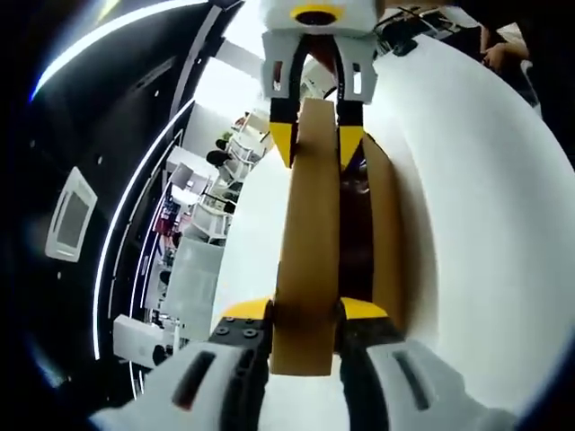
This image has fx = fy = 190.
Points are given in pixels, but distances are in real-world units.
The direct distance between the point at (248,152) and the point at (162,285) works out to 4.69 meters.
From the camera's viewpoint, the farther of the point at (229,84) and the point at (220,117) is the point at (220,117).
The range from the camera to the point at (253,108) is 4.31 meters.
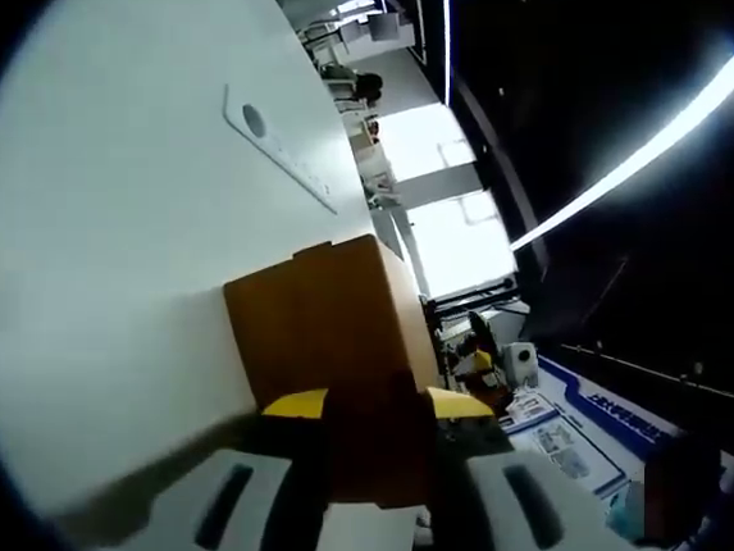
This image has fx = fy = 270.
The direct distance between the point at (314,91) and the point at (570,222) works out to 3.48 meters.
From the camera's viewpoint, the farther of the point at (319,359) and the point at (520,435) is the point at (520,435).
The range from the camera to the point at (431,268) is 4.79 meters.
